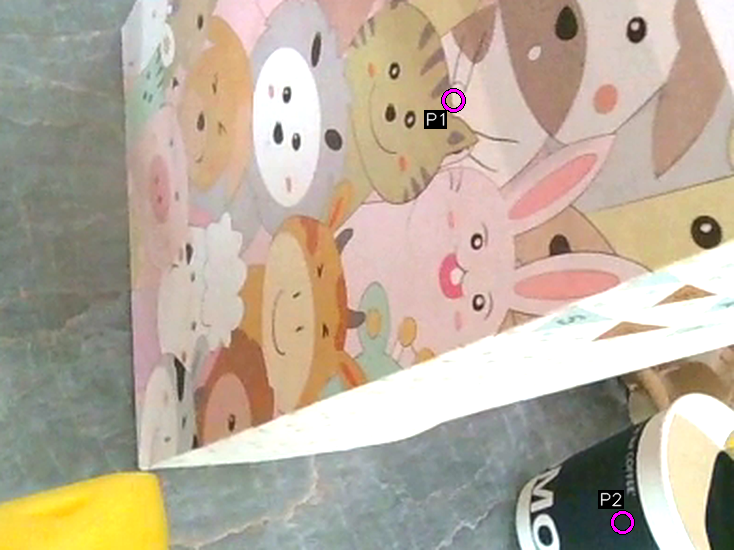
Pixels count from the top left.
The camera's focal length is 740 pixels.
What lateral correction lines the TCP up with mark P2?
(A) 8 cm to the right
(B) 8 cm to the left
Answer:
A
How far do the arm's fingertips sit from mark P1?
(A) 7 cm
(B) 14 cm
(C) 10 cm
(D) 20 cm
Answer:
C
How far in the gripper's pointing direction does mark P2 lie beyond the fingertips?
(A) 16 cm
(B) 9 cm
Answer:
A
